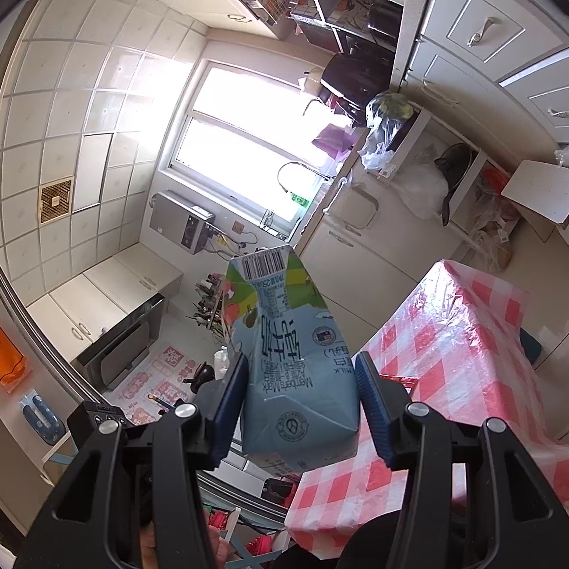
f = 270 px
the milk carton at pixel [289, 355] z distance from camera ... 0.110 m.
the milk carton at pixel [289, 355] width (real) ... 0.042 m.
